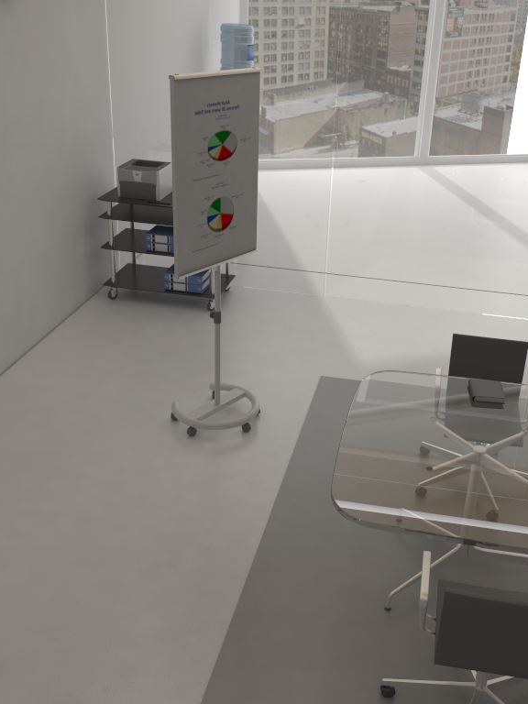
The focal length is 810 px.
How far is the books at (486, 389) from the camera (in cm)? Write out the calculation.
Opposite edges: (468, 390), (504, 392)
True size ≈ 18.4 cm
Size in the image = sqrt((504 - 468)^2 + (392 - 390)^2) = 36 px
Distance = focal length * true size / size in the image = 810 * 18.4 / 36 = 414.0 cm
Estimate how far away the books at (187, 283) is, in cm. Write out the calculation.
Opposite edges: (164, 283), (211, 282)
True size ≈ 38.8 cm
Size in the image = sqrt((211 - 164)^2 + (283 - 282)^2) = 47 px
Distance = focal length * true size / size in the image = 810 * 38.8 / 47 = 668.7 cm
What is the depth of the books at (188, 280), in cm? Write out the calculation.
Opposite edges: (163, 277), (210, 272)
True size ≈ 38.9 cm
Size in the image = sqrt((210 - 163)^2 + (277 - 272)^2) = 47 px
Distance = focal length * true size / size in the image = 810 * 38.9 / 47 = 670.4 cm
